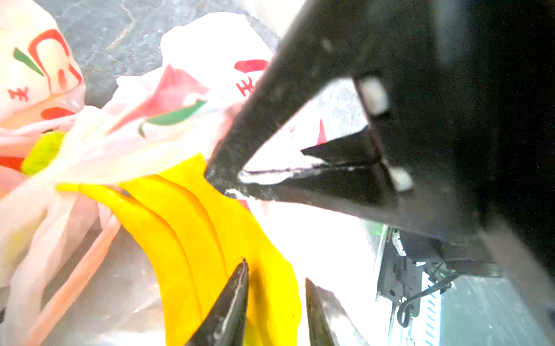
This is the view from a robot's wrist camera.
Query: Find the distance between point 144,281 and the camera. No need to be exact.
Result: Looks like 22 centimeters.
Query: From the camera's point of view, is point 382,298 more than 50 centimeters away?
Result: no
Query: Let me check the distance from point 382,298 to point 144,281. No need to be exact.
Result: The distance is about 33 centimeters.
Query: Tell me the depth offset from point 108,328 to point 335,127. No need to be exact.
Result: Depth difference is 21 centimeters.
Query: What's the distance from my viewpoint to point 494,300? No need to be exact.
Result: About 36 centimeters from the camera.
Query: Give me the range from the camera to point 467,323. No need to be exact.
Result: That's 32 centimeters.
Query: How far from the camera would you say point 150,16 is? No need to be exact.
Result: Somewhere near 37 centimeters.
